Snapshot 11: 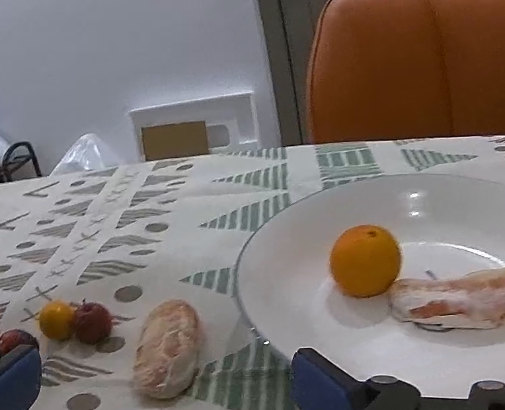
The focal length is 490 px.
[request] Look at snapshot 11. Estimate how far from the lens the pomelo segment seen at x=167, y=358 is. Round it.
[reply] roughly 23 cm
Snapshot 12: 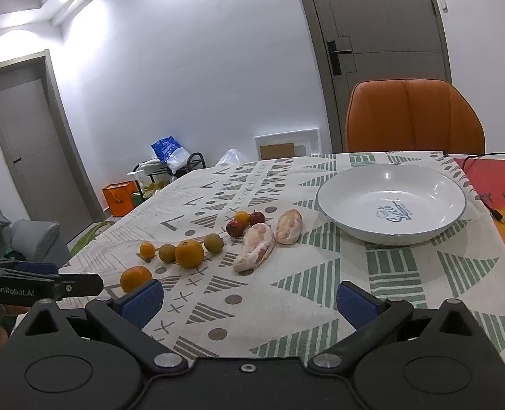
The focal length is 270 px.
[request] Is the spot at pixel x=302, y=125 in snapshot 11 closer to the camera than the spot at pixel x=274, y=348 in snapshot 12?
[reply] no
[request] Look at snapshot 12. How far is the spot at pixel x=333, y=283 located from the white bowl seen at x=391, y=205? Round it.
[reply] roughly 17 cm
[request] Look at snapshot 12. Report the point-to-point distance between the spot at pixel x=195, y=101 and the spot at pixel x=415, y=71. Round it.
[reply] roughly 159 cm
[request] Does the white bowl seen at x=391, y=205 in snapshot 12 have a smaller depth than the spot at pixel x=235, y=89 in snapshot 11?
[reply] yes
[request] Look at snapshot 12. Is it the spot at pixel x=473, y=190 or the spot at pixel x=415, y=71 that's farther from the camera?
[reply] the spot at pixel x=415, y=71
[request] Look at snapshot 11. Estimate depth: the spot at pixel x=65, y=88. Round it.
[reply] roughly 180 cm
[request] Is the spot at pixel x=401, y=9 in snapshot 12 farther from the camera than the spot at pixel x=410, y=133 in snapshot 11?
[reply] yes
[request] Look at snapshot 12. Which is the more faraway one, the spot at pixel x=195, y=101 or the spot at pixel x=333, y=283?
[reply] the spot at pixel x=195, y=101
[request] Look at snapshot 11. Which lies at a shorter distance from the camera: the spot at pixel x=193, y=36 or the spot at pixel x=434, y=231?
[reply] the spot at pixel x=434, y=231
